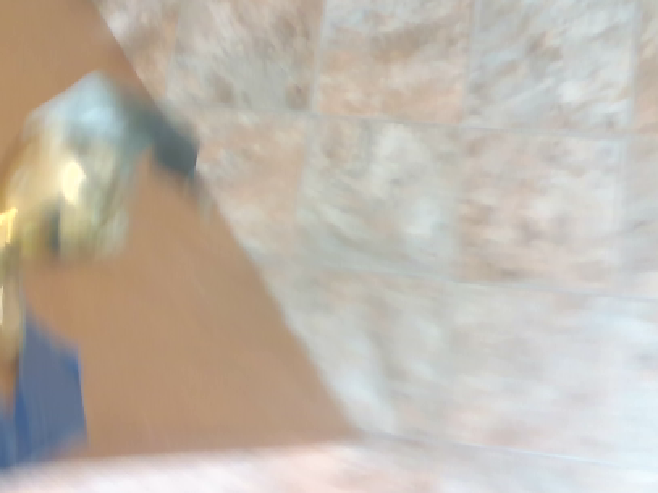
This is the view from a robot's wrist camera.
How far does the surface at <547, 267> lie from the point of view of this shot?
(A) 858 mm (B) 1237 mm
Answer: B
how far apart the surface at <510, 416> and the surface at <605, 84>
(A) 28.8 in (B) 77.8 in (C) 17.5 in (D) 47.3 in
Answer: C
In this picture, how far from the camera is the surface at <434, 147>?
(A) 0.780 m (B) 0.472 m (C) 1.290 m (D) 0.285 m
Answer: C
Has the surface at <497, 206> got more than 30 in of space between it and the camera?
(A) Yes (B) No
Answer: A
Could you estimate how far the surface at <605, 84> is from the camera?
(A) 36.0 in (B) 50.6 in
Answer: B
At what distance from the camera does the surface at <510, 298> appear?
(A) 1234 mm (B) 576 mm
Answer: A
